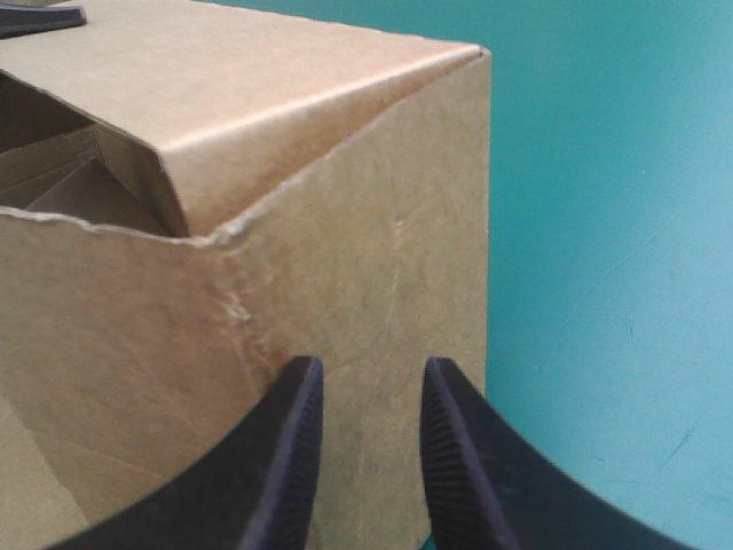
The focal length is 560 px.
1. Please report the distance between the lens and the spot at pixel (722, 515).
Somewhere near 0.218 meters.
2. Which object lies further away from the lens, the spot at pixel (123, 313) or the spot at pixel (330, 511)?
My answer is the spot at pixel (330, 511).
3. Please estimate how far the spot at pixel (316, 246) lies from the spot at pixel (480, 398).
Roughly 0.045 meters.
4. Is the spot at pixel (281, 205) out past 0.06 meters from the camera?
Yes
5. Is the spot at pixel (144, 389) less than 0.25 meters away from where the picture was taken?
Yes
6. Under 0.2 meters from the camera, the spot at pixel (480, 398)?
Yes
7. what is distance of the spot at pixel (316, 246) to the camera
Roughly 0.120 meters from the viewpoint.
